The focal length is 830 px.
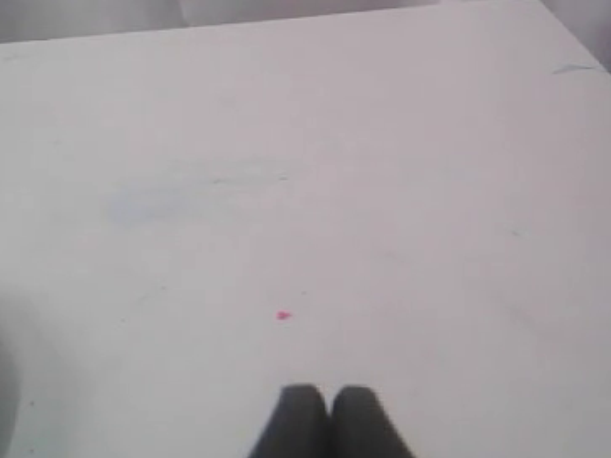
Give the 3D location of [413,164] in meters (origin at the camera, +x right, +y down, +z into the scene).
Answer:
(0.063, -0.038, 0.486)

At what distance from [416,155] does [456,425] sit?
209 mm

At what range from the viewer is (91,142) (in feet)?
1.717

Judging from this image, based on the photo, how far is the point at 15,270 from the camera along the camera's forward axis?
0.418 metres

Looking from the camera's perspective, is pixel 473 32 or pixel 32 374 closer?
pixel 32 374

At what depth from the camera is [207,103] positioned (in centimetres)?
56.3

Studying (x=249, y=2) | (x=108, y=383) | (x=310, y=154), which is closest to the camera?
(x=108, y=383)

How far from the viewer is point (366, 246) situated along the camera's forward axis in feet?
1.383

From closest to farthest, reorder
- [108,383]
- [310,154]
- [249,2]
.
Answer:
[108,383] < [310,154] < [249,2]

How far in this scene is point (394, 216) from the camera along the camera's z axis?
443mm

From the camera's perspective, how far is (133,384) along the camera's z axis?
35.0 cm

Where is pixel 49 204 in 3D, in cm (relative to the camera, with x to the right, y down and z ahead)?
(-14.3, -1.4, 46.7)

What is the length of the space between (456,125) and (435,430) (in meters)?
0.251

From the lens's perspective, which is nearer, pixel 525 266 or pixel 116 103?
pixel 525 266

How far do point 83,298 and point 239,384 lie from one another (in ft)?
0.324

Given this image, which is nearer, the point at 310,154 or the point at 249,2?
the point at 310,154

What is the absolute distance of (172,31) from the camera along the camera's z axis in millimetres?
672

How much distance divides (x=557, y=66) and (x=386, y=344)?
12.49 inches

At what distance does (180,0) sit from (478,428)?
499mm

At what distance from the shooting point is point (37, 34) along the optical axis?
70.8 centimetres

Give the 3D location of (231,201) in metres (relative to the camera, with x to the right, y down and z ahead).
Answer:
(-0.041, -0.016, 0.462)

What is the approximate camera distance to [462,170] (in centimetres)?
47.7

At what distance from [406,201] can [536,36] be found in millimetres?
257
